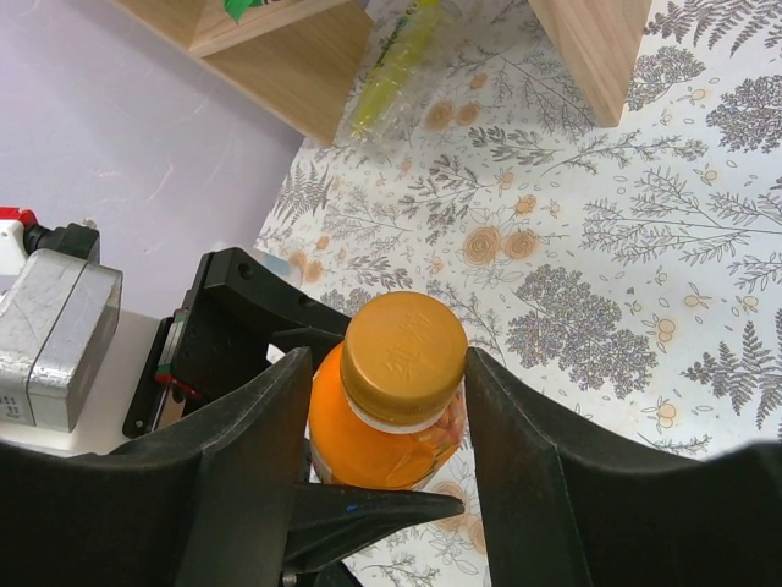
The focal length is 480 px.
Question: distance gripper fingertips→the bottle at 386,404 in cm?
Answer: approx 1.5 centimeters

